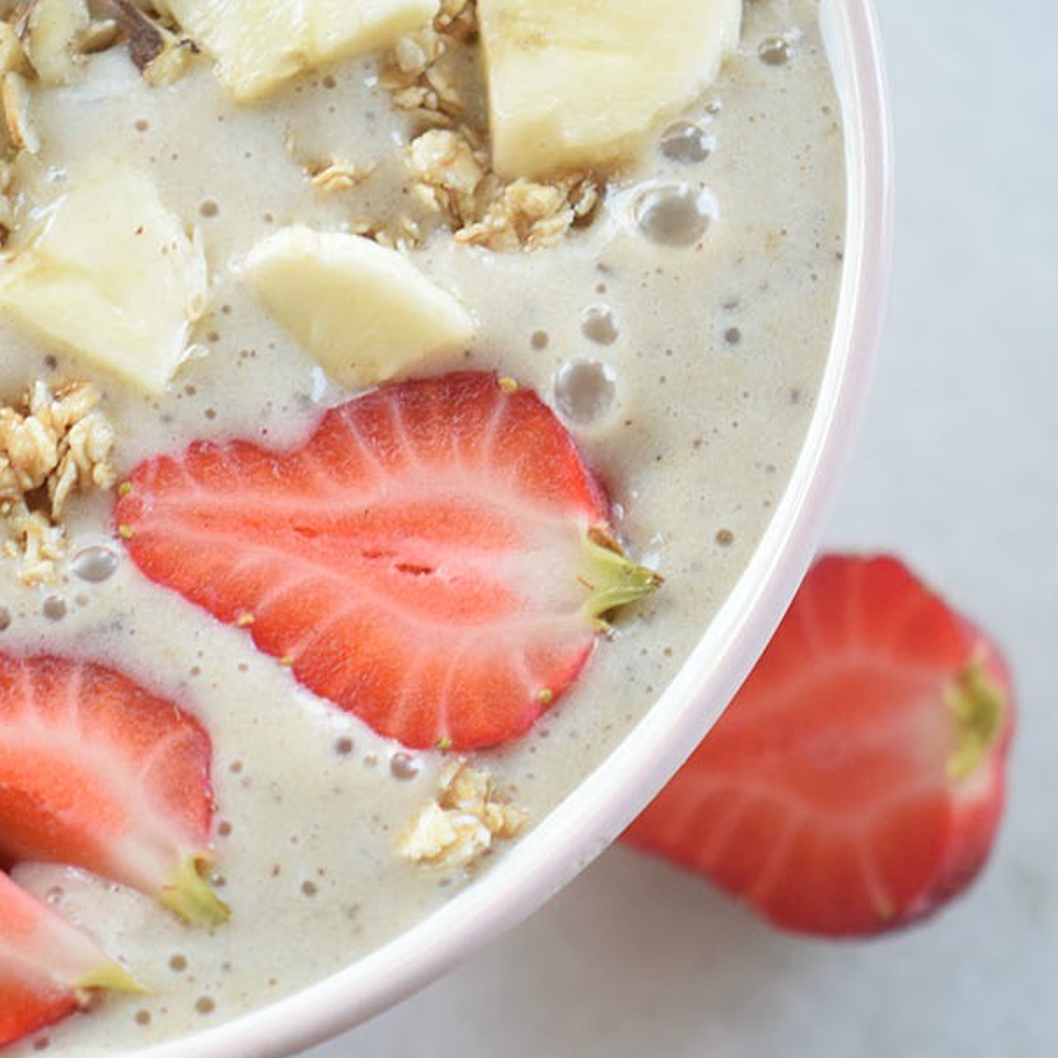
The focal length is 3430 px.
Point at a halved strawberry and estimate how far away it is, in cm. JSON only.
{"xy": [399, 555], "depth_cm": 26.8}
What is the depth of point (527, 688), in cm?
26.7
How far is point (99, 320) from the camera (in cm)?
26.8
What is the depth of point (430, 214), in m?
0.272
